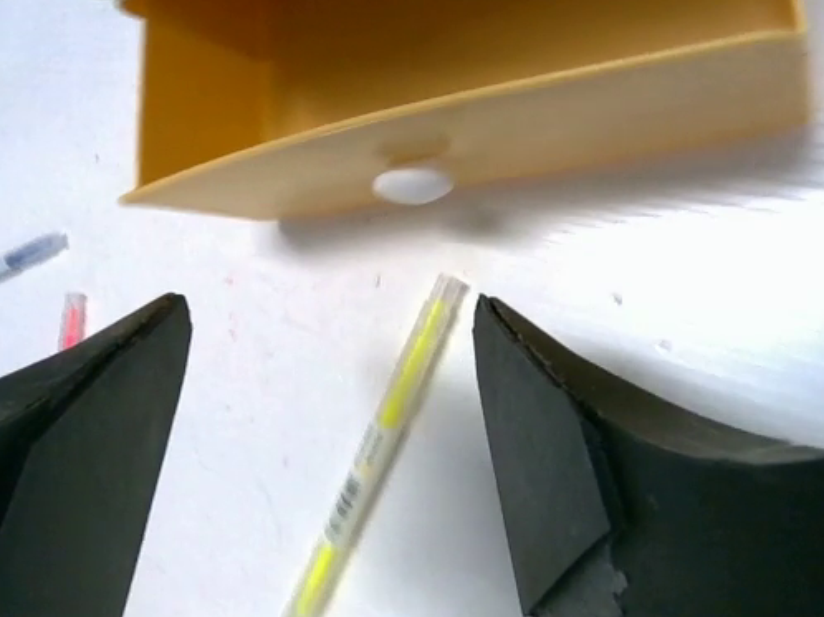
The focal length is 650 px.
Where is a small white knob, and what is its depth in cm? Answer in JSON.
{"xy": [411, 184], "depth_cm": 17.1}
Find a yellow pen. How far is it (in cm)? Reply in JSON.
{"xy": [399, 404], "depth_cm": 21.5}
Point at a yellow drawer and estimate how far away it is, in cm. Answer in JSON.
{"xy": [498, 5], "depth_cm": 20.4}
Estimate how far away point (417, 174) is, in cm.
16.7
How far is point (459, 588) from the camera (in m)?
0.199
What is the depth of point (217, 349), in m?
0.276
